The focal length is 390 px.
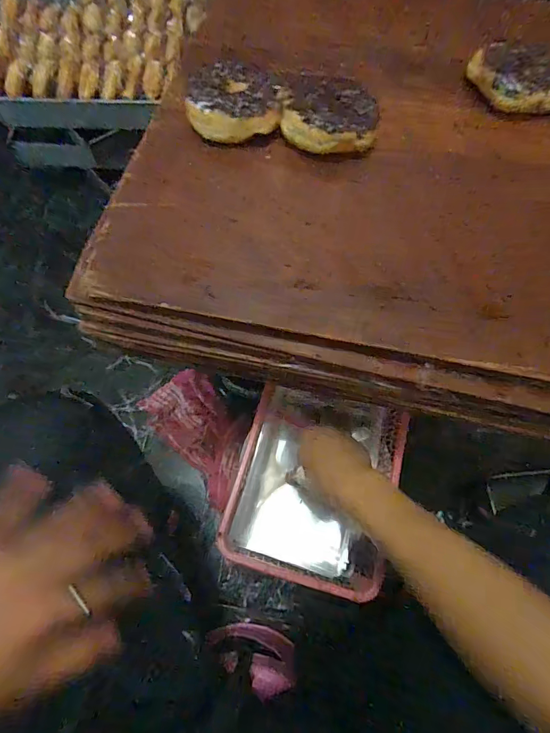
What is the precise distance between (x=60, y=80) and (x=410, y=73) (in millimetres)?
694

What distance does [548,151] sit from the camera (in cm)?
41.4

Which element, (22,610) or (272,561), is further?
(272,561)

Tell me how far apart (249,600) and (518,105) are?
2.501 ft

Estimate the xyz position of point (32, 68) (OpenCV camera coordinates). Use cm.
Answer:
(-46.5, -57.1, 75.1)

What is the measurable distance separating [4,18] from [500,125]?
0.979m

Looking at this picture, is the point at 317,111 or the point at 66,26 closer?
the point at 317,111

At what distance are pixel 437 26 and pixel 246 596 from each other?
84.3 centimetres

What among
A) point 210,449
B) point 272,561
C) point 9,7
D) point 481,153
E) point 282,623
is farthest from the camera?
point 9,7

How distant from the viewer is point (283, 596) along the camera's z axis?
646mm

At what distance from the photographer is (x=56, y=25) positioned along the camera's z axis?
0.808 meters

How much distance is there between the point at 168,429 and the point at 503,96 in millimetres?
698

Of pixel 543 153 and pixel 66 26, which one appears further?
pixel 66 26

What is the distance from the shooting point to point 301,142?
0.401 m

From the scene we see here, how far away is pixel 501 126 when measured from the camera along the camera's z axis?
0.428 metres

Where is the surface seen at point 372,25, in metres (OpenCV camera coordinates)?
(0.122, -0.428, 0.492)

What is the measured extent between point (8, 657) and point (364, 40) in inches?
28.07

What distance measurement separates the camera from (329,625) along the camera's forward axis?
0.621 metres

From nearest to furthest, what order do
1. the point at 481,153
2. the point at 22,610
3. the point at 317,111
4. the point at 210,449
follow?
1. the point at 22,610
2. the point at 317,111
3. the point at 481,153
4. the point at 210,449

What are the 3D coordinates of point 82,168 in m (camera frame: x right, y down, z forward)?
(-0.438, -0.449, 0.892)

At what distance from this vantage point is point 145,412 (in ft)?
2.558

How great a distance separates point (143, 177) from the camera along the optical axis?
0.392 metres

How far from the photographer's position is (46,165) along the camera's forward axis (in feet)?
2.887
